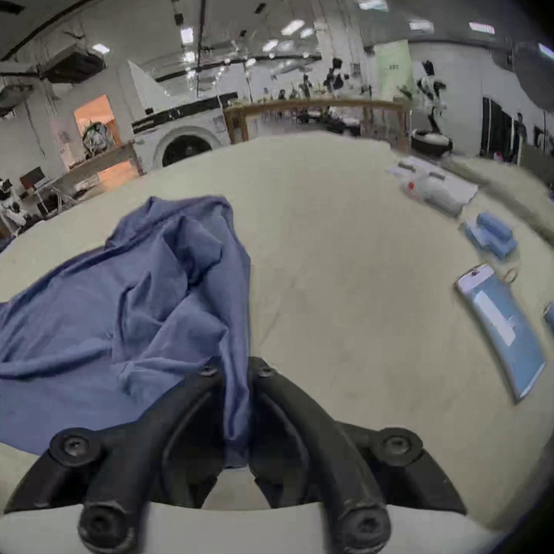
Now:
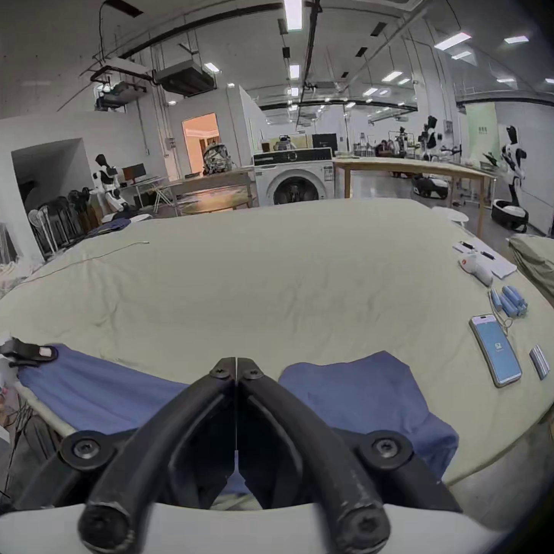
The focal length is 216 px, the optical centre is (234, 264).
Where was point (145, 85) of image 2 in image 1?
[31, 82]
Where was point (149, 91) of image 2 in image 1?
[36, 87]
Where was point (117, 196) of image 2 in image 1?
[17, 210]
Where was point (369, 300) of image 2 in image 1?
[259, 282]
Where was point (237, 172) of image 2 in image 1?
[119, 147]
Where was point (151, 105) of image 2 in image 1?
[39, 103]
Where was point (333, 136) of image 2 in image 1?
[234, 95]
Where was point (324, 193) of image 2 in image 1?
[218, 146]
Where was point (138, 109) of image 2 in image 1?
[27, 110]
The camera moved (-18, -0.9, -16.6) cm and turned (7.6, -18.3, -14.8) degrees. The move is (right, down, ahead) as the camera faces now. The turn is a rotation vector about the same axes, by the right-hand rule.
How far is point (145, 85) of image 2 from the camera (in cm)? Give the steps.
In image 1: (31, 82)
Lens distortion: too large to triangulate
Estimated depth ≈ 448.1 cm
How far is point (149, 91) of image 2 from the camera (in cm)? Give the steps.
In image 1: (36, 87)
Lens distortion: too large to triangulate
Estimated depth ≈ 471.2 cm
